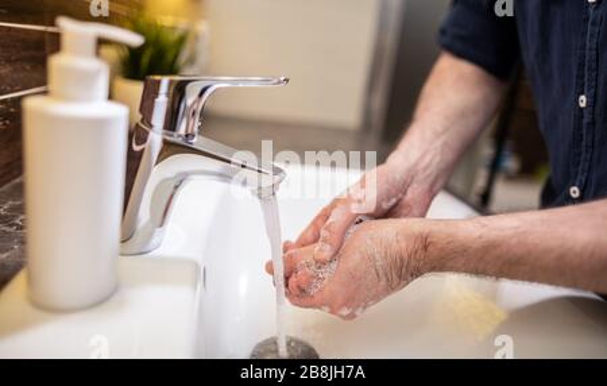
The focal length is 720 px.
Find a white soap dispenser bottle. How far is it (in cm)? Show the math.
Location: (74, 172)
Endpoints: (66, 309), (82, 23)
Size in the image = √((82 - 66)² + (309 - 23)²) = 286 px
True size ≈ 17.9 cm
Depth = focal length · true size / size in the image = 720 · 17.9 / 286 = 45.1 cm
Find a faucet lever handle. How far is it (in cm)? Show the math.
Location: (188, 100)
Endpoints: (140, 112), (287, 78)
Size in the image = √((287 - 140)² + (112 - 78)²) = 151 px
True size ≈ 11.2 cm
Depth = focal length · true size / size in the image = 720 · 11.2 / 151 = 53.4 cm
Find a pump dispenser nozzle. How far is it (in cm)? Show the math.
Location: (84, 60)
Endpoints: (62, 99), (104, 24)
Size in the image = √((104 - 62)² + (99 - 24)²) = 86 px
True size ≈ 5.2 cm
Depth = focal length · true size / size in the image = 720 · 5.2 / 86 = 43.5 cm
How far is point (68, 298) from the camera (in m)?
0.47
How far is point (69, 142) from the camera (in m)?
0.43
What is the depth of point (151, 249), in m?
0.59
